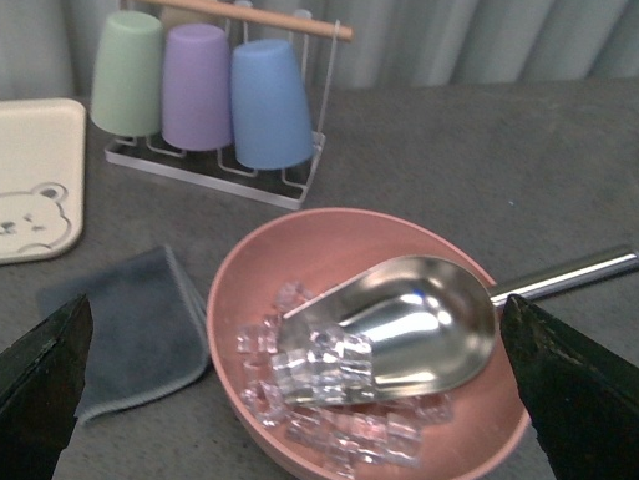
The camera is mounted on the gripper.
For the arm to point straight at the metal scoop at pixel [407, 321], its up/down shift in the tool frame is 0.175 m down.
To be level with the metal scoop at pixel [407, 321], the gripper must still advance 0.174 m.
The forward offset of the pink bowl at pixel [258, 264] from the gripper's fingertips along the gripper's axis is 0.220 m.
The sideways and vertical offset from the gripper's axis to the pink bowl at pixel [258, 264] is 0.001 m right and 0.163 m down.
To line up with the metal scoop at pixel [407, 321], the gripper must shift right.
